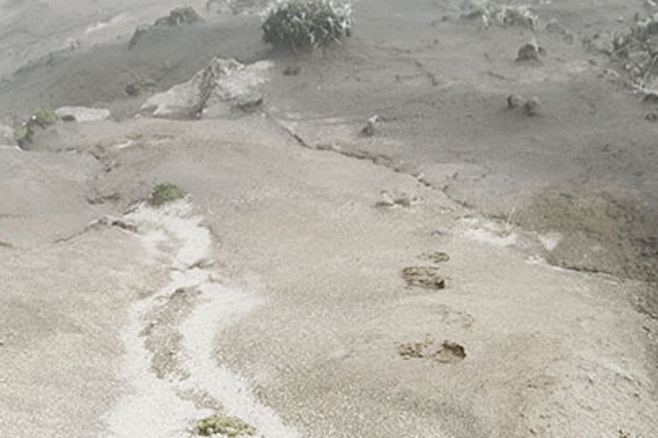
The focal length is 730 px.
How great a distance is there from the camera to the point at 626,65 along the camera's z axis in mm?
44117

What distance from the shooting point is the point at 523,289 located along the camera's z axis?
21413mm

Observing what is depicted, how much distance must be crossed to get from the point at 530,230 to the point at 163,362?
14096 millimetres

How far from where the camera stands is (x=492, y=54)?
4637 cm

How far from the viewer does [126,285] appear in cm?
2129

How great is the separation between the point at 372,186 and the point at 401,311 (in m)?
11.2

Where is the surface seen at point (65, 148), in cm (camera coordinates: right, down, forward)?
(-1355, -361, 3581)

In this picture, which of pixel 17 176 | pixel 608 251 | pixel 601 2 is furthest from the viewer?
pixel 601 2

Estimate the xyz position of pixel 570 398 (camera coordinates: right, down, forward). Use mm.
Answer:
(4827, 3698, 15930)

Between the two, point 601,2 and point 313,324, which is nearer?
point 313,324

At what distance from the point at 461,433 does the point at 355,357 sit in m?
3.37

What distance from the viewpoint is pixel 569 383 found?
16396 millimetres

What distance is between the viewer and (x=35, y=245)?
22631 millimetres

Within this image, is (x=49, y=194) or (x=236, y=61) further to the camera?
(x=236, y=61)

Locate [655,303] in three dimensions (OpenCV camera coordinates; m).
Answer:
(8.53, 2.29, 21.19)

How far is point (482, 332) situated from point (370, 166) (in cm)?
1523

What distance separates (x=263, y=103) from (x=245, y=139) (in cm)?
551

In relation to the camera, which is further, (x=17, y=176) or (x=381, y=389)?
(x=17, y=176)

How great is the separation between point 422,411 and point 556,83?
97.3 feet

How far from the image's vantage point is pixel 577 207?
2734 centimetres

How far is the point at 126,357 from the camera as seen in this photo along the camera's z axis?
1772 centimetres

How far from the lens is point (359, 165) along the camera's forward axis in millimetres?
32507

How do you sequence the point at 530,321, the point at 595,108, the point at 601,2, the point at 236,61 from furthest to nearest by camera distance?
1. the point at 601,2
2. the point at 236,61
3. the point at 595,108
4. the point at 530,321
